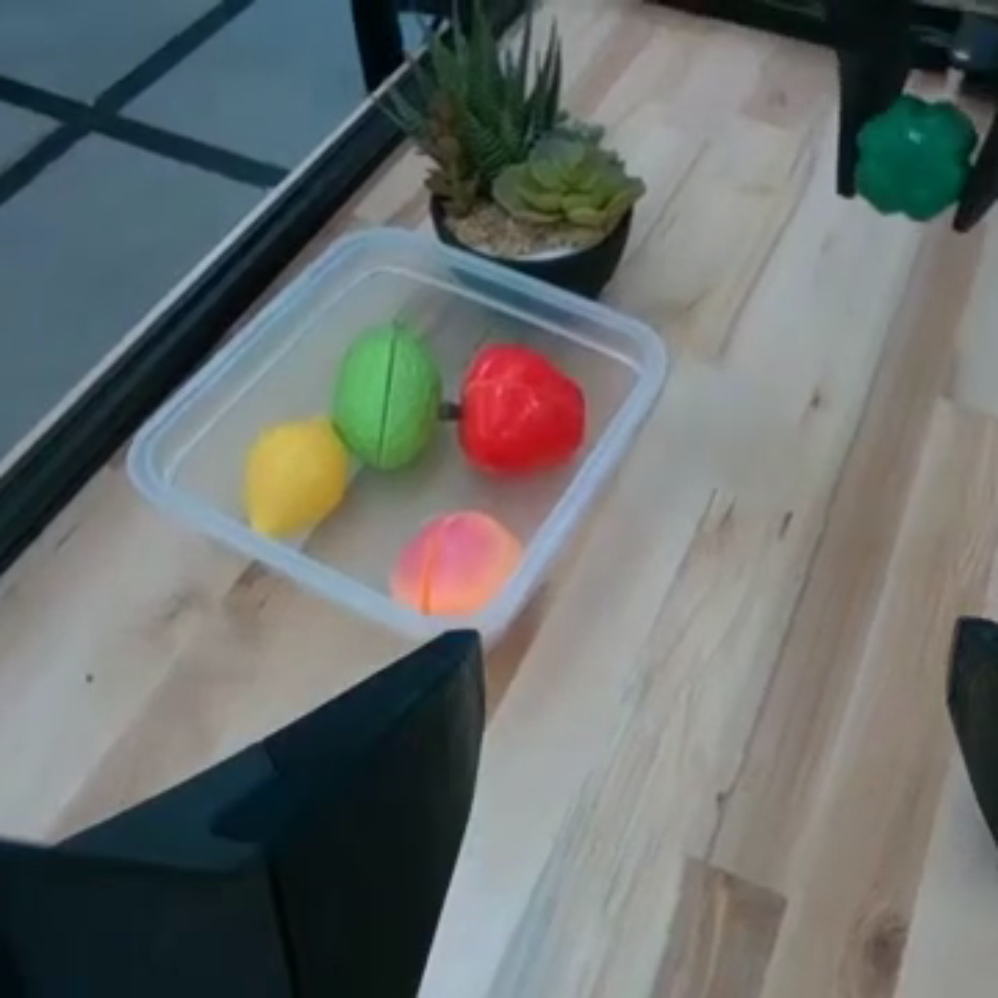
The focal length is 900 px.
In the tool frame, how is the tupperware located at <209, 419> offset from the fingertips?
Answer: left: 7.2 in, then down: 1.4 in, then forward: 10.3 in
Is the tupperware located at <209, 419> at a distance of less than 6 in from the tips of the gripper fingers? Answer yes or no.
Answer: no
